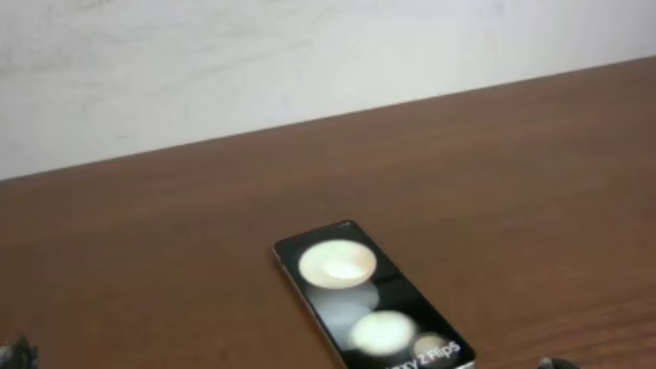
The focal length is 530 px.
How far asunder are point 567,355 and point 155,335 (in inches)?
9.95

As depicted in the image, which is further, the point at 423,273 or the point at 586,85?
the point at 586,85

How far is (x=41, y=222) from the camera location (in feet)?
1.569

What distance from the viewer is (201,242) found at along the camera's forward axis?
0.433 m

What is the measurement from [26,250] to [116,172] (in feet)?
0.468

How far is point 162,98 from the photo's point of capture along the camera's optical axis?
1.890 ft

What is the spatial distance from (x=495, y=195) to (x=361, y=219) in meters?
0.118

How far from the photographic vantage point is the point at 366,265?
384 mm

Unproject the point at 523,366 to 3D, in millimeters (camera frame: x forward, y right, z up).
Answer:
(303, 109, -103)

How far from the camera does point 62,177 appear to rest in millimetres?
557

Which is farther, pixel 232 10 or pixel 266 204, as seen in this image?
pixel 232 10

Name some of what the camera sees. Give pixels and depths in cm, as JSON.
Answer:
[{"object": "plain pale wall", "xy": [257, 13], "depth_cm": 56.5}]

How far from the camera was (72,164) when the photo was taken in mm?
580

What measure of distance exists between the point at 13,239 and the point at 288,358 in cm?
29.9

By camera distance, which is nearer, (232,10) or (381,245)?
(381,245)

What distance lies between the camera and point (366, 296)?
13.98 inches

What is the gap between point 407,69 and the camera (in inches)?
25.35

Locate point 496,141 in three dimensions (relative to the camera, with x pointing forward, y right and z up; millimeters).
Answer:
(551, 170, 44)
